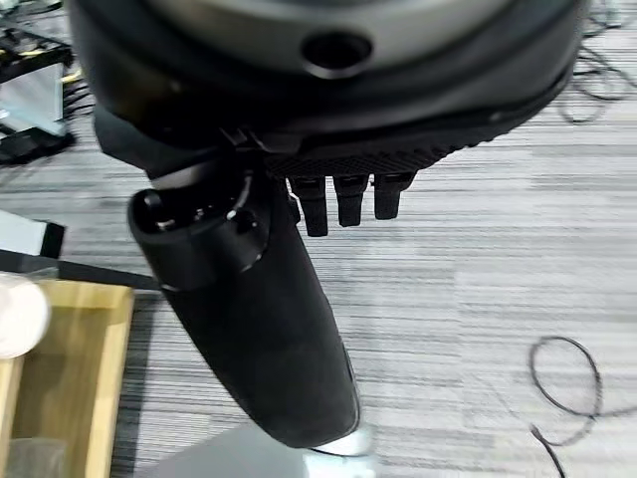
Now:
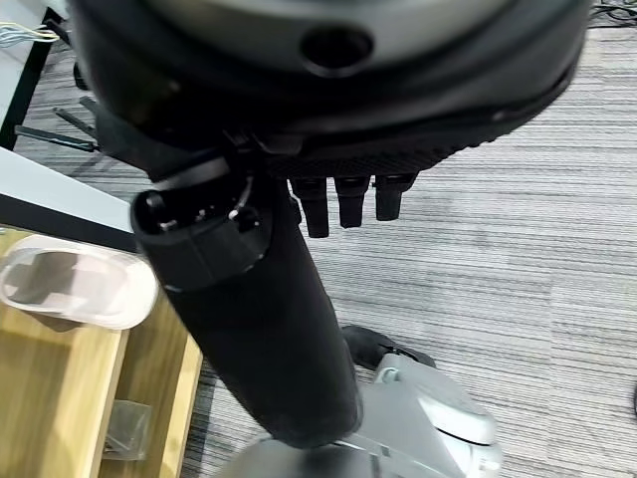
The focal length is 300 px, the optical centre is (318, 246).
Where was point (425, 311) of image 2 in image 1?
[352, 305]
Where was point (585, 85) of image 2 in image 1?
hidden
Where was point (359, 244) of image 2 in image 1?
hidden
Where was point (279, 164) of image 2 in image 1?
on the gripper
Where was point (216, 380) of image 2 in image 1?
[144, 403]
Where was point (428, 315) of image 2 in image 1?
[354, 308]
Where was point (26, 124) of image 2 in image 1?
out of view
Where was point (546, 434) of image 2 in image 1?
[462, 405]
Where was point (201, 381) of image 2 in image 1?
[124, 407]
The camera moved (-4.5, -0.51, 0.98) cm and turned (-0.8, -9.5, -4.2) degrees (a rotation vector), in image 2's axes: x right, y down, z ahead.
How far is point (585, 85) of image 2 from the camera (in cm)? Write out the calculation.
In image 1: hidden, so can't triangulate
Depth ≈ 54.8 cm
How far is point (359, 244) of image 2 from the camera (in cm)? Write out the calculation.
In image 1: hidden, so can't triangulate
Depth ≈ 58.5 cm
